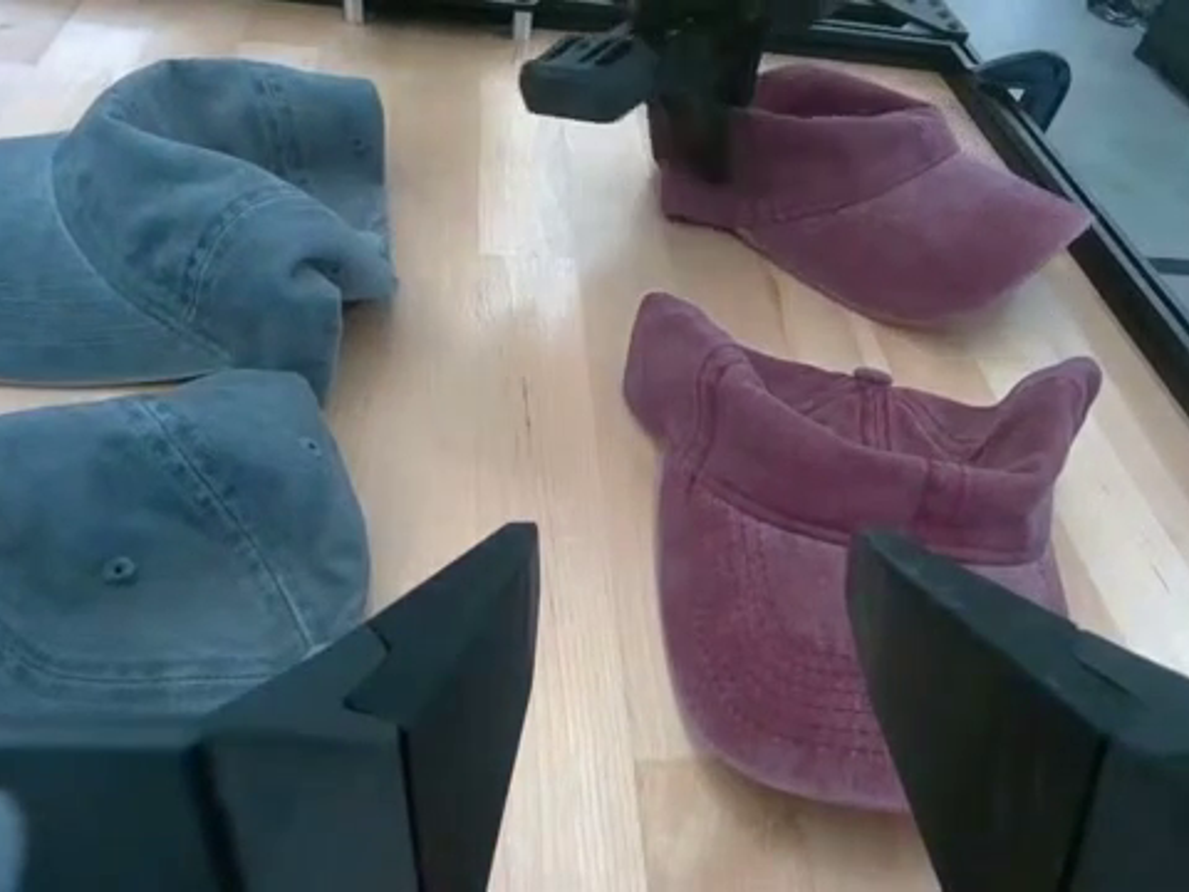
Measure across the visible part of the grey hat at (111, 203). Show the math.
True span ≈ 11.6 cm
Endpoints: (103, 381), (118, 82)
Span in pixels = √((118 - 103)² + (381 - 82)²) = 299 px
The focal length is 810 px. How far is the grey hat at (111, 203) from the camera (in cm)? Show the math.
Depth = focal length × true span / span in pixels = 810 × 11.6 / 299 = 31.4 cm
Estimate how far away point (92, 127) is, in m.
0.29
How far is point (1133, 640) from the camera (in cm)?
30.0
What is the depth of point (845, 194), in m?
0.40
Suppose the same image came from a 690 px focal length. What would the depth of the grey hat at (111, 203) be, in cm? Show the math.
Depth = focal length × true span / span in pixels = 690 × 11.6 / 299 = 26.8 cm
